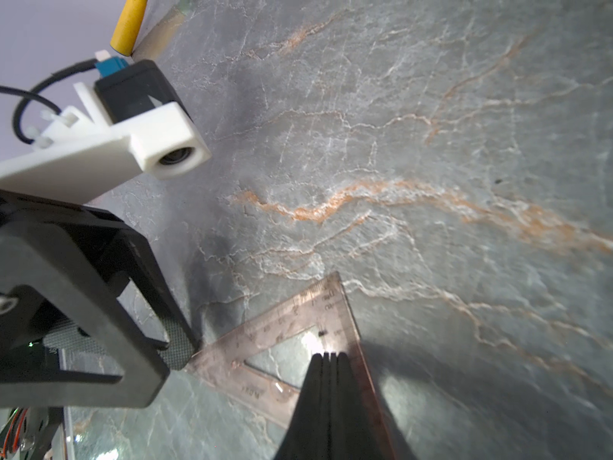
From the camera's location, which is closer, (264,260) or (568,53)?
(568,53)

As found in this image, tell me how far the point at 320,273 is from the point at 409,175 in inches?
2.10

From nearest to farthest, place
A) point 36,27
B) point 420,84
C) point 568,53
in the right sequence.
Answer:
point 568,53 → point 420,84 → point 36,27

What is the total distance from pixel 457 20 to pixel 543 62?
3.8cm

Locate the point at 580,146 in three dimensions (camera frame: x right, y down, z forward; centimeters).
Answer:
(8.0, -2.3, 6.9)

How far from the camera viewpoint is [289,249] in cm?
12.9

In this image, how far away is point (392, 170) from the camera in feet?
0.34

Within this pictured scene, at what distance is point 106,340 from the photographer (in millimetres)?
108

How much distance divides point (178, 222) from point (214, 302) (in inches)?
3.00

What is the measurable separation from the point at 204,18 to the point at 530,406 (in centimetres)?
34.1

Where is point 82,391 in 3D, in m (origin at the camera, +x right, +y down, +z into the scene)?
(-0.086, 0.058, 0.108)

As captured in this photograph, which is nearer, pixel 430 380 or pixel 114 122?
pixel 430 380

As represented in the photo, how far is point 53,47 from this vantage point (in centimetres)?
41.9

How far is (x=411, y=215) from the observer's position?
0.312 feet

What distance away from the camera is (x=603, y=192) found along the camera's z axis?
6.4cm

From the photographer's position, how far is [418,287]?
0.09 metres

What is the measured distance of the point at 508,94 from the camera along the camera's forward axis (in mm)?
83

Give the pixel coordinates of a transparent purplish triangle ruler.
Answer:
(294, 327)
